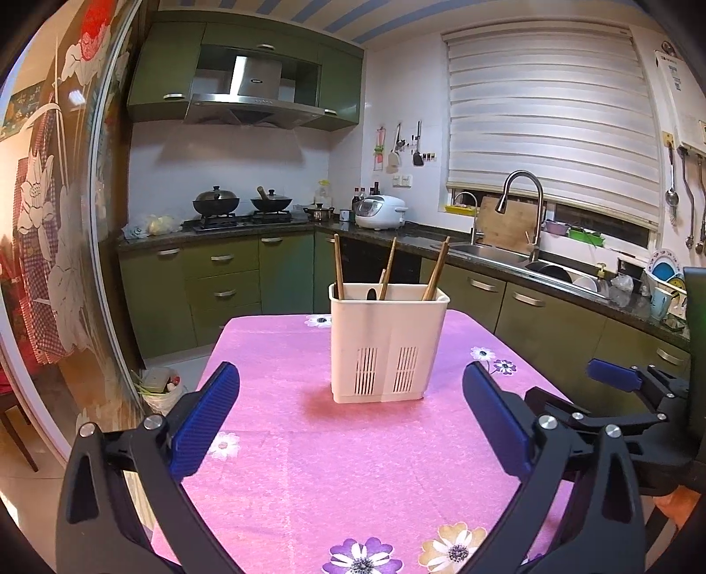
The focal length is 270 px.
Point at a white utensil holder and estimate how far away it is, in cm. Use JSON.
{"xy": [383, 343], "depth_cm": 31.9}
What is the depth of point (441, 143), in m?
1.516
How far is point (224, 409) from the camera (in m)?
0.084
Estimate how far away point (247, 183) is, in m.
1.901
